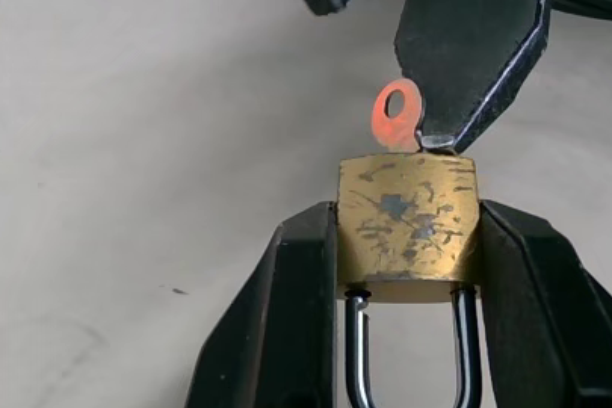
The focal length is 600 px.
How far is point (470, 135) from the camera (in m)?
0.104
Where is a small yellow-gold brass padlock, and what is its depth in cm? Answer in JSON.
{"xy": [407, 204], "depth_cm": 9.8}
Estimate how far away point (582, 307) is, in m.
0.071
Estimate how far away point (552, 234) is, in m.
0.085
